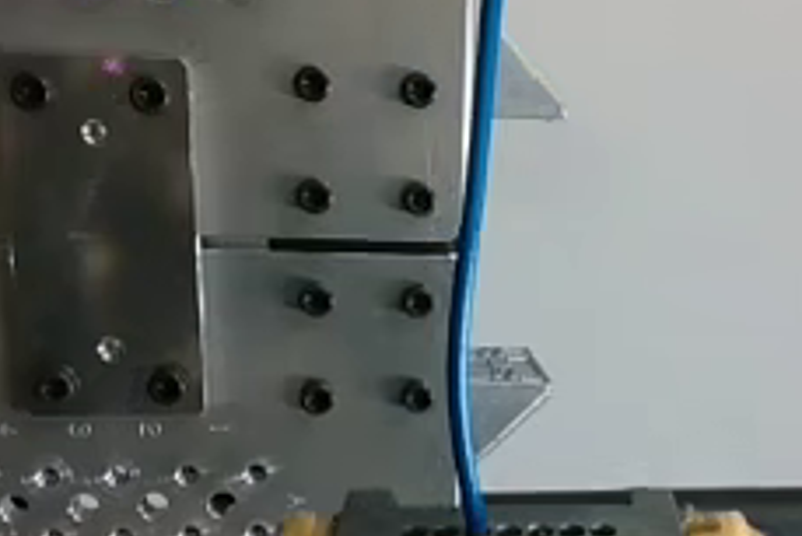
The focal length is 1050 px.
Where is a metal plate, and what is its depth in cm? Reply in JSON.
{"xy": [92, 138], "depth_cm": 28.9}
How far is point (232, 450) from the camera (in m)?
0.323
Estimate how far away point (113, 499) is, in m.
0.322
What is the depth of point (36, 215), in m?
0.293
